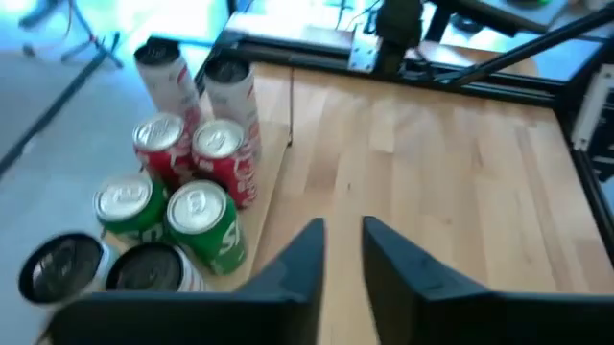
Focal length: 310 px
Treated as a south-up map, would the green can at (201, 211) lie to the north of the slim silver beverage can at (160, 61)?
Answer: yes
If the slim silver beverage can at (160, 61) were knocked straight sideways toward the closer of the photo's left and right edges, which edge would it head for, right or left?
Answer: left
